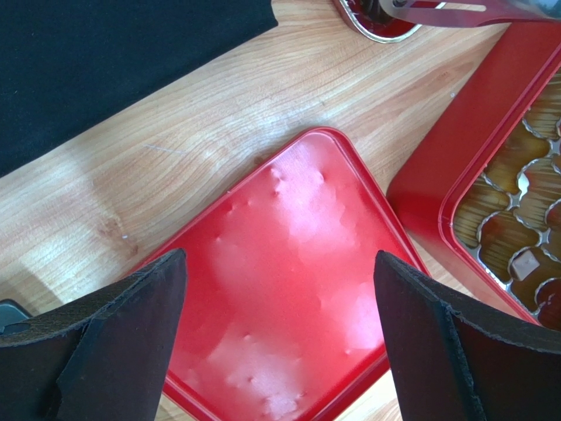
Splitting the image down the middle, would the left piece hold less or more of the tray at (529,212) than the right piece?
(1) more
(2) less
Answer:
2
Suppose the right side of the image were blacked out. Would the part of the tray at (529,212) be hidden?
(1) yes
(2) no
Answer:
1
